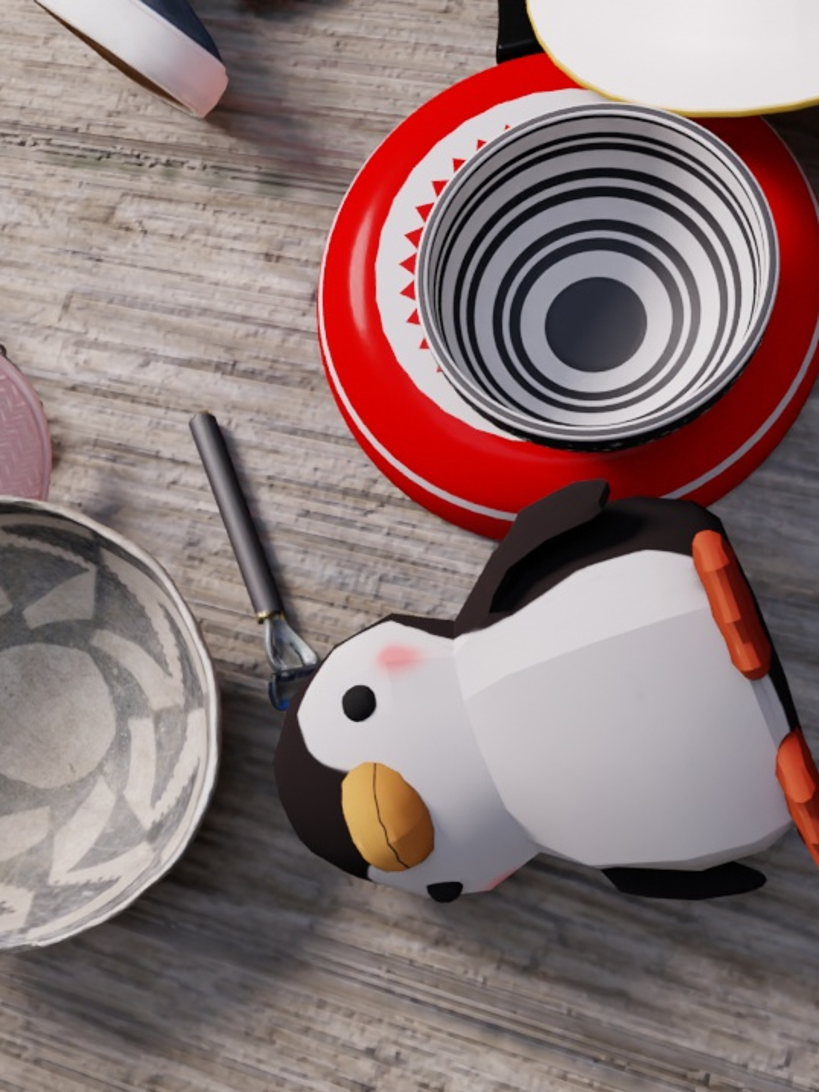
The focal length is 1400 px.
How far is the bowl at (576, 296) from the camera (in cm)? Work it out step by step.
Edge pixels: (415, 273), (779, 273)
True size: about 13.1 cm
Apparent size = 779 - 415 = 364 px
Distance from the camera = focal length * true size / apparent size = 1400 * 13.1 / 364 = 50.4 cm
